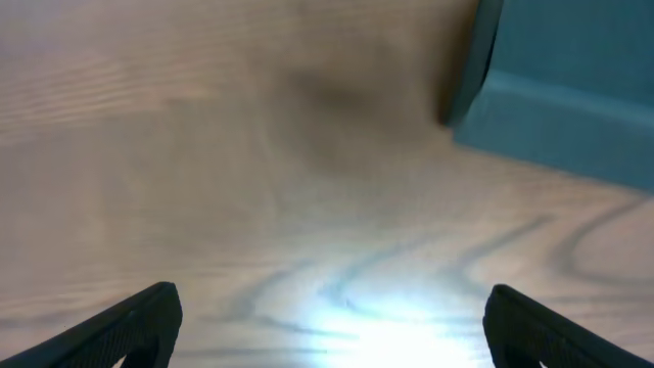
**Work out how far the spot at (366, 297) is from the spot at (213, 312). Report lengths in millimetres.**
147

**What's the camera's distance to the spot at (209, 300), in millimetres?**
318

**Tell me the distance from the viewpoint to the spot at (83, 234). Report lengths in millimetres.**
336

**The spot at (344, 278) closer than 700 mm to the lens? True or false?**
true

